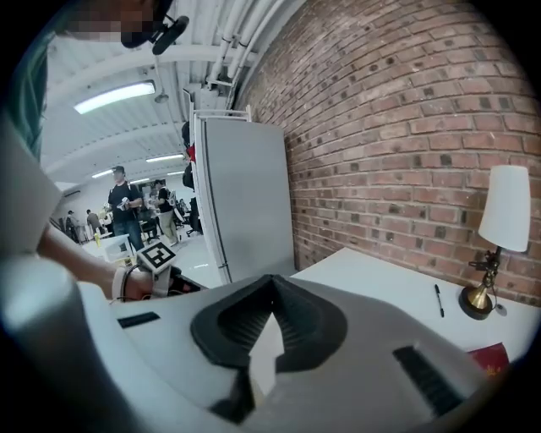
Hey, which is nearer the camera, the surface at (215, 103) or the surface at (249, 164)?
surface at (249, 164)
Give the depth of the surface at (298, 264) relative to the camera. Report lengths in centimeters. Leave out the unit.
102.2
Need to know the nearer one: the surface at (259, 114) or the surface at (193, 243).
surface at (259, 114)
